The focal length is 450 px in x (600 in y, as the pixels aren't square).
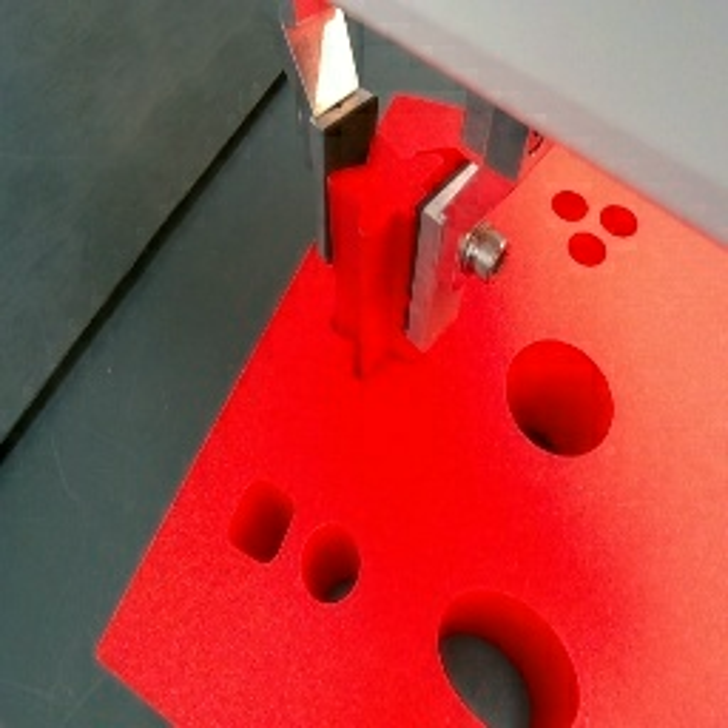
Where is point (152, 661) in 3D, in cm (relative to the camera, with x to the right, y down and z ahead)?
(-5.9, 6.4, 12.8)

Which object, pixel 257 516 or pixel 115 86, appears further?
pixel 115 86

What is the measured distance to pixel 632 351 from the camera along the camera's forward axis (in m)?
0.159

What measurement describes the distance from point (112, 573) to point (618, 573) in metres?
0.194

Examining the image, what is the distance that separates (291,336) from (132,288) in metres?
0.143

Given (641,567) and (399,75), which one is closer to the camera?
(641,567)

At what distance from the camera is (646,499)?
0.448ft

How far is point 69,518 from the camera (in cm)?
20.4

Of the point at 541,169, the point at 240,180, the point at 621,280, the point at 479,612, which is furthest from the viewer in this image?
the point at 240,180

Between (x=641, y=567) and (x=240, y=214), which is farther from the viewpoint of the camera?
(x=240, y=214)

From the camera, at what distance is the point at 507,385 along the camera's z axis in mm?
161

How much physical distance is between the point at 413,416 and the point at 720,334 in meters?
0.113

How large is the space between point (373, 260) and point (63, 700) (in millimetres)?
174

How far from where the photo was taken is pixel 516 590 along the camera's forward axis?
0.129 m

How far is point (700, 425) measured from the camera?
146mm

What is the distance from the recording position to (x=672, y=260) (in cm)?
17.3

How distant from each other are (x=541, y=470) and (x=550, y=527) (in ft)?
0.046

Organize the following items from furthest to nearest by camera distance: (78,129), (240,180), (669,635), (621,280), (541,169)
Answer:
(240,180) > (78,129) > (541,169) > (621,280) > (669,635)

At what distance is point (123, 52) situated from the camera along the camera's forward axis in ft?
0.876

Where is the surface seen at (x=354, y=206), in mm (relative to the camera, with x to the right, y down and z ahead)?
(0, -34, 124)

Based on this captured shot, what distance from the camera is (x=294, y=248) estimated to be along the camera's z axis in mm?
266

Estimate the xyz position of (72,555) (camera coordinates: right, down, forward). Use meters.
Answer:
(-0.126, 0.063, 0.196)

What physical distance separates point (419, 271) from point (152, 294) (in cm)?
19.3
